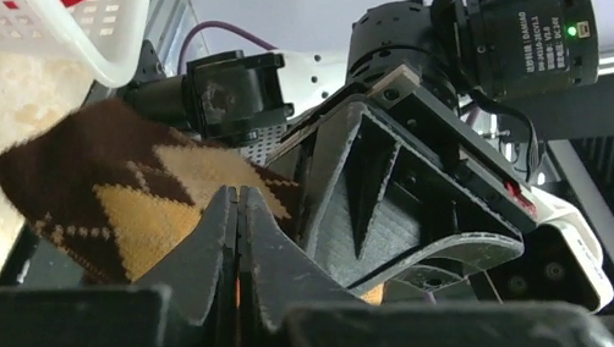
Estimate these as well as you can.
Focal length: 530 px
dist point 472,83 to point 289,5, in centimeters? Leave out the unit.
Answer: 54.3
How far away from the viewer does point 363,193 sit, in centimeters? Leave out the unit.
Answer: 20.0
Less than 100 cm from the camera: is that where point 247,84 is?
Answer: yes
